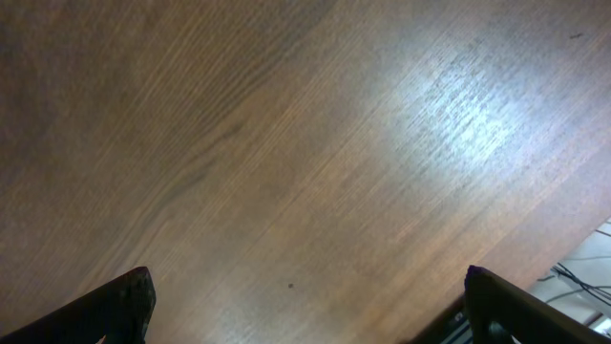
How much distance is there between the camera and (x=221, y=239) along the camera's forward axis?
0.27m

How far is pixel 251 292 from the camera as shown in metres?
0.30

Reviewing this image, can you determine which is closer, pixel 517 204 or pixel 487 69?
pixel 487 69

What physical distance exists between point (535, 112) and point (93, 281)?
0.42m

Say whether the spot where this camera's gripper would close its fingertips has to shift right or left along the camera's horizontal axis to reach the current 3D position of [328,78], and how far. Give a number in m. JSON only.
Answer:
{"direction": "right", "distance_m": 0.020}

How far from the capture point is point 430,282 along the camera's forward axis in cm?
33.1

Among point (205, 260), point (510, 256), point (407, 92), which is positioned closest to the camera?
point (407, 92)

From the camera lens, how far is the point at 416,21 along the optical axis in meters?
0.23

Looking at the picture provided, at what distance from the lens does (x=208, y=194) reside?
0.839 feet

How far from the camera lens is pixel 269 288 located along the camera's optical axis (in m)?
0.30

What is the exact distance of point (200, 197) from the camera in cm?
25.5

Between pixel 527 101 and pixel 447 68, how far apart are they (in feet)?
0.28

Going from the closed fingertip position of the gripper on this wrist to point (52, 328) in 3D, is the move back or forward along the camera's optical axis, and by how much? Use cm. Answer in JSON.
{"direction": "back", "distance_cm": 3.3}

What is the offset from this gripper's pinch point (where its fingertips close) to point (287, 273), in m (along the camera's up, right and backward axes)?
(-0.064, -0.014, -0.203)

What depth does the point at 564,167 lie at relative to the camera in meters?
0.30

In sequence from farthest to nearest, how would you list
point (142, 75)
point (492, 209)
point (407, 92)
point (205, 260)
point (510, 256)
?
1. point (510, 256)
2. point (492, 209)
3. point (205, 260)
4. point (407, 92)
5. point (142, 75)

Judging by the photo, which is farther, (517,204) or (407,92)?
(517,204)

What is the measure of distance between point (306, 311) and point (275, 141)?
0.18 metres

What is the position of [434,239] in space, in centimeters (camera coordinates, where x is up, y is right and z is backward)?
(-6.9, 13.2, -30.9)

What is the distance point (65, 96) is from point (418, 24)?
0.848ft

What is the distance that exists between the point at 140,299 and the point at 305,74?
0.609 ft

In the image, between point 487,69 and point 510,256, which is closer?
point 487,69

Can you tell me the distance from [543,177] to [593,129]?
0.06 metres

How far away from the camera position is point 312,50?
22.5 centimetres

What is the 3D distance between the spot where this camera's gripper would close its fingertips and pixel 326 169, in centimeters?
17.3

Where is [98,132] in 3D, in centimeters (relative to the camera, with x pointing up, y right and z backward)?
(2.8, -14.9, -22.5)

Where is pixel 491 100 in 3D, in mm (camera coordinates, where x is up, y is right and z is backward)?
(59, 160, -261)
